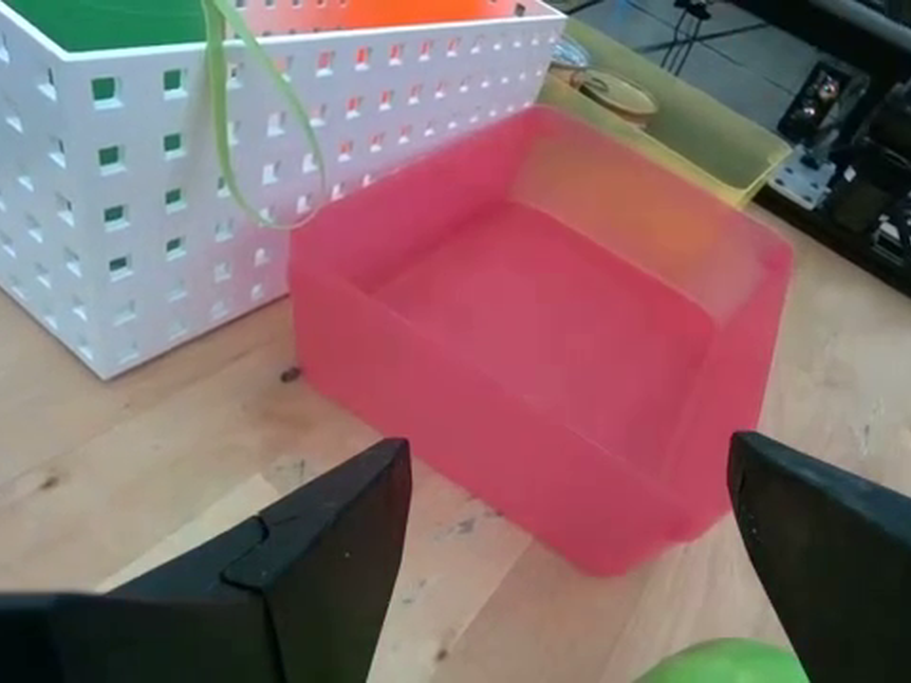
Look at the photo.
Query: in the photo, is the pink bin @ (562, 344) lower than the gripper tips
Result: no
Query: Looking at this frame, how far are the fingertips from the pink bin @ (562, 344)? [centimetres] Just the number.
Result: 22.9
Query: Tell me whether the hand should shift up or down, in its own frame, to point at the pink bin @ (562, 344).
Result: down
